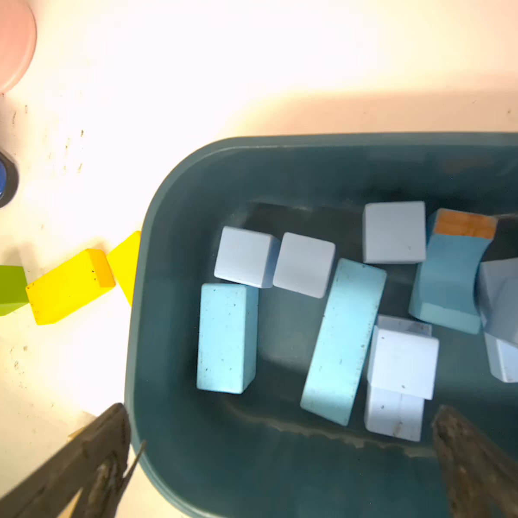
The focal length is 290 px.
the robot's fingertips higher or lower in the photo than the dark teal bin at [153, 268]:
lower
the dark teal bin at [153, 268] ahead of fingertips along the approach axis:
6.7 centimeters
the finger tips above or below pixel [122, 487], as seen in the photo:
above
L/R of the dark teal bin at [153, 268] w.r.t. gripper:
left
